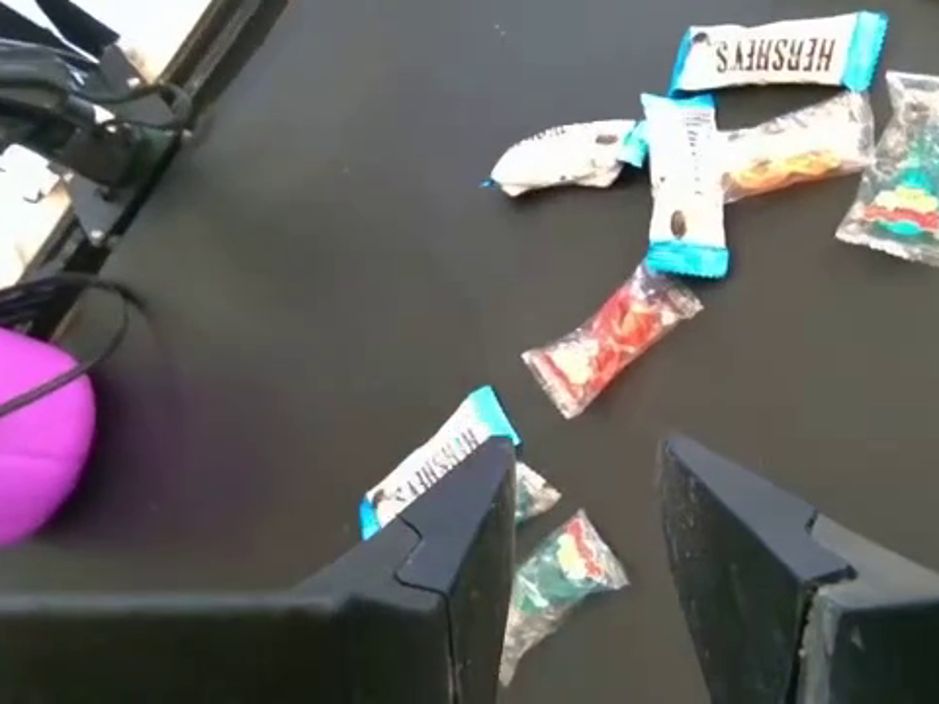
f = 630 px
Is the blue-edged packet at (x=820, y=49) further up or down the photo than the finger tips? up
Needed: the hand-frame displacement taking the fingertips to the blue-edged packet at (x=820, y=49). 4.3 inches to the right; 3.2 inches up; 7.8 inches forward
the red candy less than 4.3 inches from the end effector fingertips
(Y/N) N
